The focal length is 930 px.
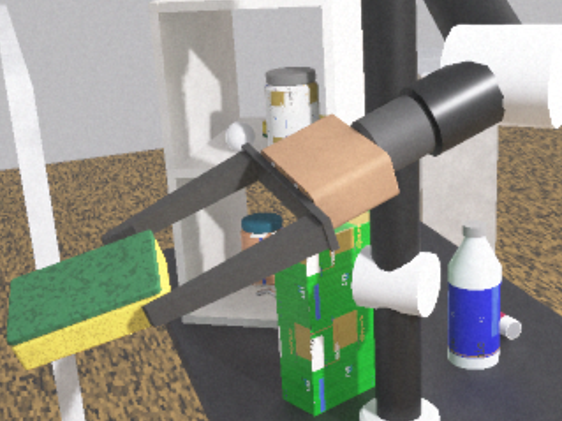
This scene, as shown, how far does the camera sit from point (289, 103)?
1235 millimetres

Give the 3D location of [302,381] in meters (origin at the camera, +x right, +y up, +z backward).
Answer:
(0.025, -0.202, -1.093)

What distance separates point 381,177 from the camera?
0.577 meters

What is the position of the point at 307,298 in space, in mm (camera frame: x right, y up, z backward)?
(30, -99, -1045)

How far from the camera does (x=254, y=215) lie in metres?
1.456

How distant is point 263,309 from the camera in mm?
1365

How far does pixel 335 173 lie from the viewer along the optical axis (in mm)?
573

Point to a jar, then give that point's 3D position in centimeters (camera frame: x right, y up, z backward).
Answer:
(289, 101), at (1.2, 14.2, -123.5)

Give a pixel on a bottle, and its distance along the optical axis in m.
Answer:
(474, 300), 1.150 m

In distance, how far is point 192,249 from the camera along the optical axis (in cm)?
136.6

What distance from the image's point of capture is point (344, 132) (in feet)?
1.995

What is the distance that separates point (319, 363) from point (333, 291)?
0.285 ft

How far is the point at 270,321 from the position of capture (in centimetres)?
132.9

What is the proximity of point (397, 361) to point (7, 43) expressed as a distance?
0.537 m
